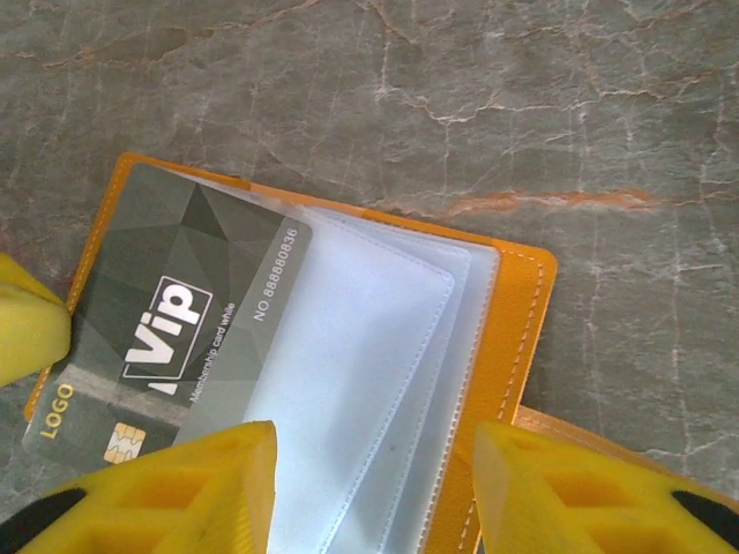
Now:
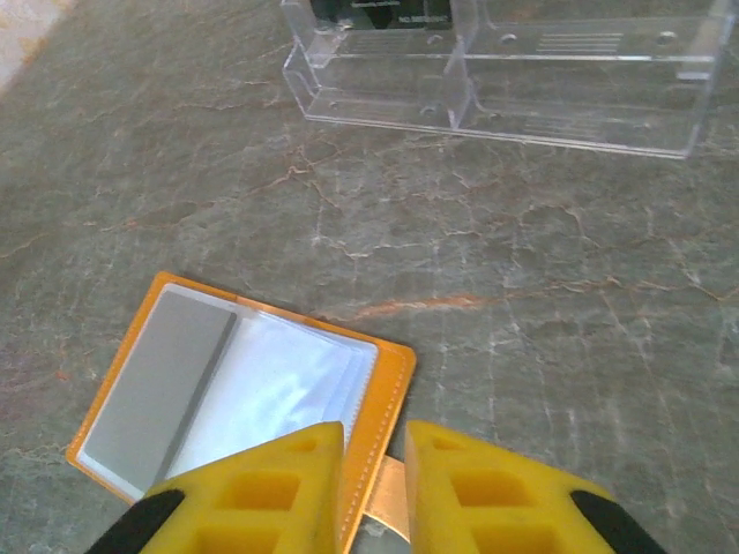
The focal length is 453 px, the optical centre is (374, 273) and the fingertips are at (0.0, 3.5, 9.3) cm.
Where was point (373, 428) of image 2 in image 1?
[499, 367]
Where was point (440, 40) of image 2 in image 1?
out of view
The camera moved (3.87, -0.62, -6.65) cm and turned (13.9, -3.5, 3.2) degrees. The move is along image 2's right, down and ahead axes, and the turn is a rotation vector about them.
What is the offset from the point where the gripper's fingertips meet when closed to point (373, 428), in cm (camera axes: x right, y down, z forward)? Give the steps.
Same point in image 1: (499, 367)
Lens distortion: small
With the camera's turn undone = (499, 367) rotated by (-13.9, 3.5, -3.2) degrees = (550, 485)
Shift in x = 550 - 373 = 177 px
Pixels from centre = 550 - 374 = 176 px
Depth = (focal length * move right - pixels from centre * move ahead) / shift = (453 * 3.87 - 176 * (-6.65)) / 177 = (1753.11 - (-1170.4)) / 177 = 2923.51 / 177 = 16.5 cm
Right of the camera = (x - centre x) * depth / focal length = (373 - 374) * 16.5 / 453 = 0.0 cm
Down from the camera = (y - centre y) * depth / focal length = (428 - 273) * 16.5 / 453 = 5.6 cm
From the fingertips = (right, down, depth) - fingertips = (0.0, 5.6, 16.5) - (0.0, 3.5, 9.3) = (0.0, 2.1, 7.2) cm
If I closed now, would that point be between the fingertips? no
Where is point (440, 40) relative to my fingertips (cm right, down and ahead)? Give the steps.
Same point in image 1: out of view, so can't triangulate
Depth ~ 21.6 cm
Right of the camera = (x - centre x) * depth / focal length = (440 - 374) * 21.6 / 453 = 3.1 cm
Down from the camera = (y - centre y) * depth / focal length = (40 - 273) * 21.6 / 453 = -11.1 cm
From the fingertips = (right, down, depth) - fingertips = (3.1, -11.1, 21.6) - (0.0, 3.5, 9.3) = (3.1, -14.6, 12.3) cm
If I closed now, would that point be between the fingertips? no
